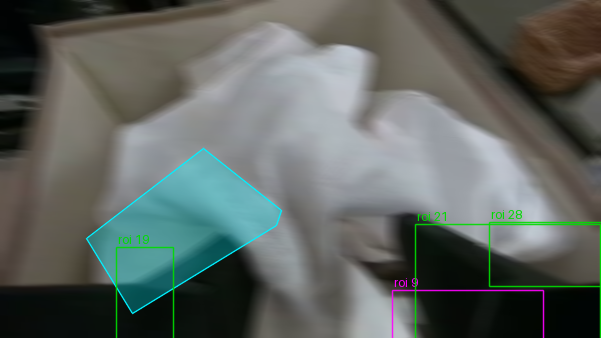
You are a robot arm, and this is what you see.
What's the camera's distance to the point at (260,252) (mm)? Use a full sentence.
Seen from the camera, the point at (260,252) lies at a depth of 86 millimetres.
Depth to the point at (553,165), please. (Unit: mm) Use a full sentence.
From where the picture was taken, the point at (553,165) is about 151 millimetres away.
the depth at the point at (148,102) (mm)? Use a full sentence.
The point at (148,102) has a depth from the camera of 267 millimetres.
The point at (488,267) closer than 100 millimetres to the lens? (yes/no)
yes
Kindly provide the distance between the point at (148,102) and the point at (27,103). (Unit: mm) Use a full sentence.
The straight-line distance between the point at (148,102) and the point at (27,103) is 82 millimetres.
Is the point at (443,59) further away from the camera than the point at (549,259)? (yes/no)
yes
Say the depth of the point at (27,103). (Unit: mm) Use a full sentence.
Measured from the camera, the point at (27,103) is 223 millimetres away.
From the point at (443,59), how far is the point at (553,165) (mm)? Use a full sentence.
The point at (443,59) and the point at (553,165) sit about 96 millimetres from each other.
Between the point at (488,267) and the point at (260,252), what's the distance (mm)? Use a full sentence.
The point at (488,267) and the point at (260,252) sit about 55 millimetres from each other.
